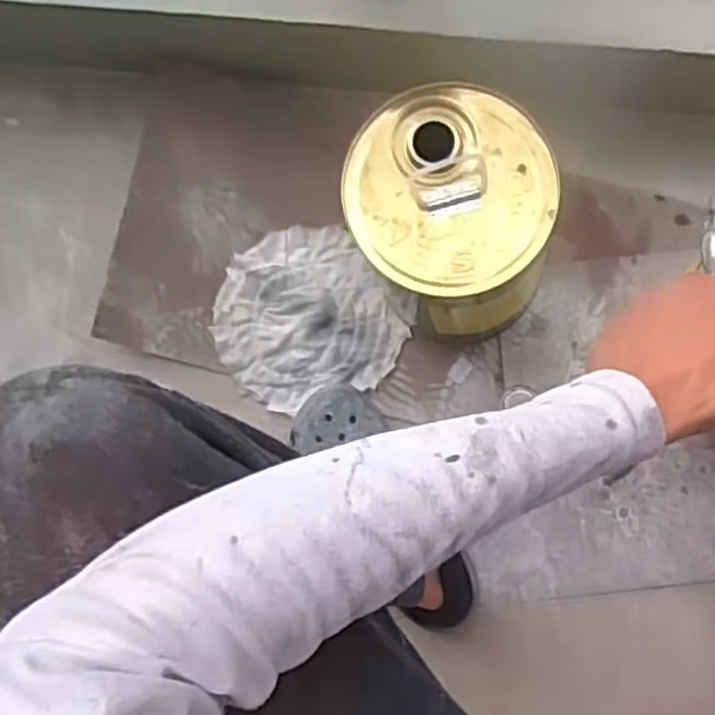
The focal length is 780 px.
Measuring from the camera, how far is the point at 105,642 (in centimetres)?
25.8

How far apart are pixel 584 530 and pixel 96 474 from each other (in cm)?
53.3

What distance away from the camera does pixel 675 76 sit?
0.719 meters

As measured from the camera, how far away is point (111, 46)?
2.662 feet

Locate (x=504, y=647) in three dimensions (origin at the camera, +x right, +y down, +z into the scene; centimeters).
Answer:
(14.5, 28.7, 73.4)

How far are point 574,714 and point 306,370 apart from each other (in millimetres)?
430

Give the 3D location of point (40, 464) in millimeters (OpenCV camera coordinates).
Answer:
(-124, 45, 333)

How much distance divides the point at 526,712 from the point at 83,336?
58.3 centimetres

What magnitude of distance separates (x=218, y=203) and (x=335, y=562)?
0.586 metres

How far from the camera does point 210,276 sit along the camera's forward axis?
0.820 m

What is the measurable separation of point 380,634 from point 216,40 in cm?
61.0

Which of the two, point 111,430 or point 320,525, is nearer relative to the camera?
point 320,525

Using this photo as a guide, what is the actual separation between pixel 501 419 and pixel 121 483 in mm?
159

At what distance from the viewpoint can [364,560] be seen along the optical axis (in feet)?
0.978

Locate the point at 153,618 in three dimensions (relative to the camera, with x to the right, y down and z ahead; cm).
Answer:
(-6.7, 8.9, 26.9)

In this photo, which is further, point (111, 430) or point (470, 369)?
point (470, 369)

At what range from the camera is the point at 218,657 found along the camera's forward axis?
0.271 m

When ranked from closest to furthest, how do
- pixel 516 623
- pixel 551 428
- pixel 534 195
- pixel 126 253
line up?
pixel 551 428
pixel 534 195
pixel 516 623
pixel 126 253

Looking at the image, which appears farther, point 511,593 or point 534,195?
point 511,593

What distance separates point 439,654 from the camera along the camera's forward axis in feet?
2.393

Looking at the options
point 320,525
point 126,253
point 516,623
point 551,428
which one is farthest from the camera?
point 126,253

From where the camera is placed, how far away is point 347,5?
0.755 meters

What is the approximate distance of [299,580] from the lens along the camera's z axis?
287 millimetres
